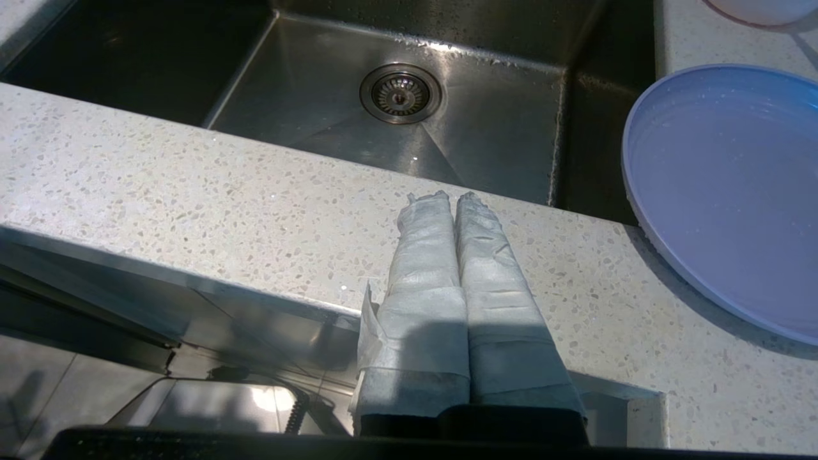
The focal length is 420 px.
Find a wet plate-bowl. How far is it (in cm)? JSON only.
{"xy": [719, 139], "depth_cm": 28.1}
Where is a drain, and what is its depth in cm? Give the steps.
Pixel: (399, 87)
Edges: (360, 93), (440, 93)
Apparent span = 440 − 360 = 80 px
True span ≈ 12.3 cm
Distance from the camera = focal length × true span / apparent span = 420 × 12.3 / 80 = 64.6 cm
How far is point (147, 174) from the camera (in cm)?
26.8
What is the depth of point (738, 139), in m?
0.282
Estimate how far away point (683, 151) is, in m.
0.275
